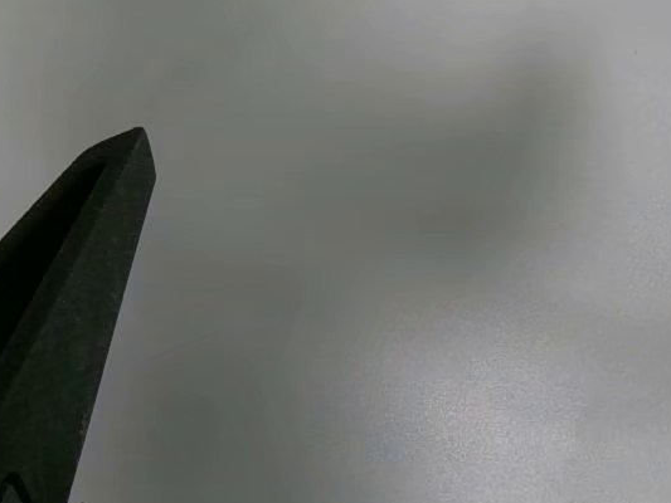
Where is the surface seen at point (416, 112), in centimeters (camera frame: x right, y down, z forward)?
(2.1, -3.6, 20.6)

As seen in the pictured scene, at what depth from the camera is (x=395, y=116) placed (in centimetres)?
20.6

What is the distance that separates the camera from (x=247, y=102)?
0.680ft

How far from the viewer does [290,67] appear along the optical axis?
0.677 feet

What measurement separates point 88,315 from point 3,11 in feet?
0.466

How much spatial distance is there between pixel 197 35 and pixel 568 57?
95 millimetres

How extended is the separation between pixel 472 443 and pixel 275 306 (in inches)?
2.42

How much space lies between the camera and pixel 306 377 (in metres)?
0.211

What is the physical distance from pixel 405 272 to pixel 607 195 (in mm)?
56

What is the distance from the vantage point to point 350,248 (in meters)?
0.209

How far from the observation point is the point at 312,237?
0.685 feet

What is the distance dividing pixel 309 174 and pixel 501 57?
58 mm

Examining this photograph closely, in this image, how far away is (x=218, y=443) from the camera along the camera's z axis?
212 mm

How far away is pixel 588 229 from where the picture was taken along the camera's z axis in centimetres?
20.7

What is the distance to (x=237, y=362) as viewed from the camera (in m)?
0.211

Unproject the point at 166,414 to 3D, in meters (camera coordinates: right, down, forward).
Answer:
(-0.042, 0.041, 0.212)

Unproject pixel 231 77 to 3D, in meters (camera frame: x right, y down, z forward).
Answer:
(-0.026, -0.044, 0.207)

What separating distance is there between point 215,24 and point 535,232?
0.097m
